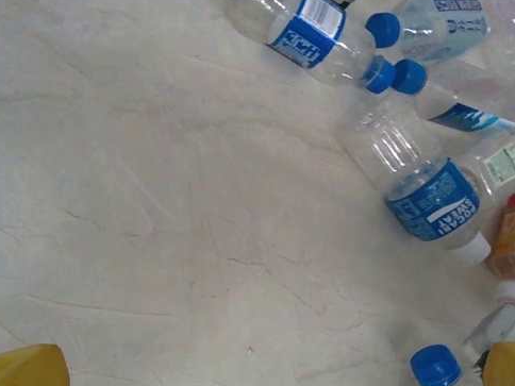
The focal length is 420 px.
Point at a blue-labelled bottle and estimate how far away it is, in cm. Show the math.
Location: (273, 10)
Edges: (290, 60), (333, 3)
Size in the image = sqrt((333 - 290)**2 + (60 - 3)**2) = 71 px
Real size ~ 5.5 cm
Depth = focal length * real size / size in the image = 420 * 5.5 / 71 = 32.5 cm
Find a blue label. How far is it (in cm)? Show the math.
Location: (444, 202)
Edges: (404, 225), (470, 184)
Size in the image = sqrt((470 - 404)**2 + (225 - 184)**2) = 78 px
Real size ~ 6.2 cm
Depth = focal length * real size / size in the image = 420 * 6.2 / 78 = 33.4 cm
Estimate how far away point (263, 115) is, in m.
0.346
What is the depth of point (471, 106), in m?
0.402
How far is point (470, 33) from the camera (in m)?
0.430
